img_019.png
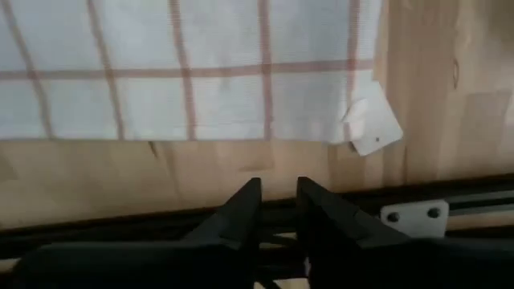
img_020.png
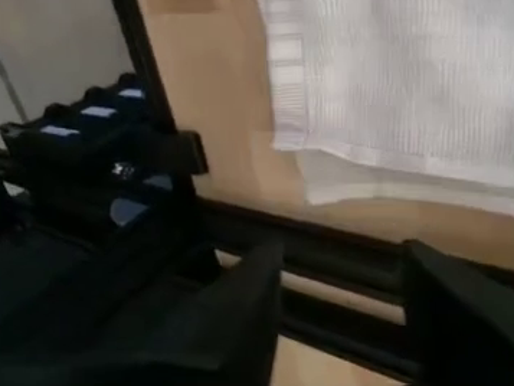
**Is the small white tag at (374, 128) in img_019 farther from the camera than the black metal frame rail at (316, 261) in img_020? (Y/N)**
N

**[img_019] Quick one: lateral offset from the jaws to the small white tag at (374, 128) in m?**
right by 0.079 m

